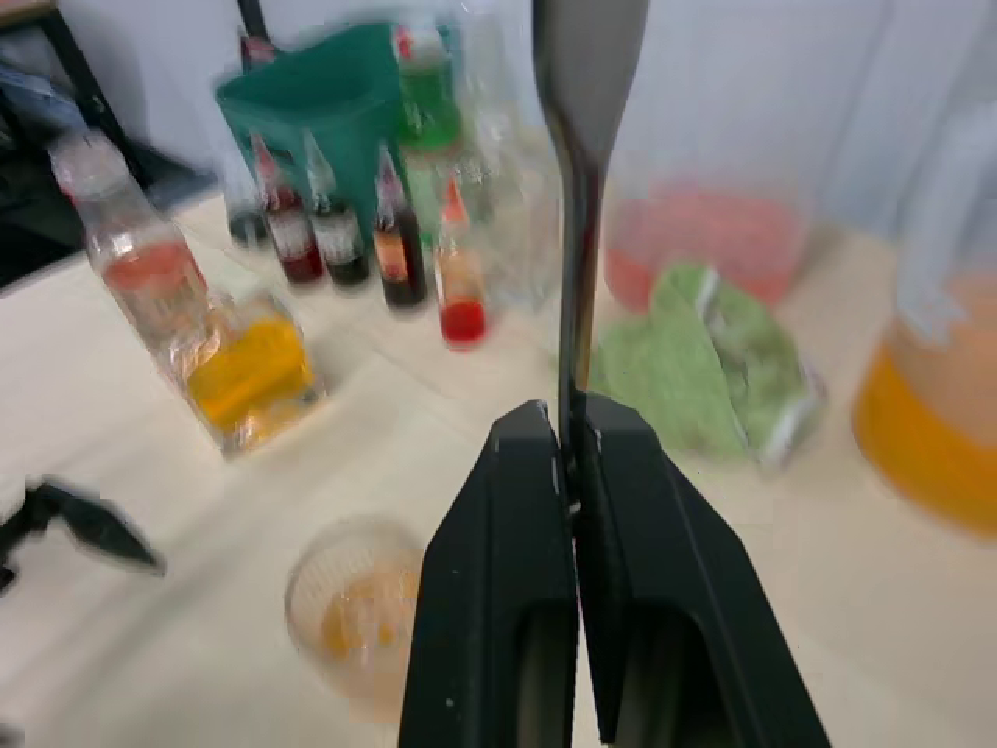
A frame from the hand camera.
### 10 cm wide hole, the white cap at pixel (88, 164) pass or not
Yes

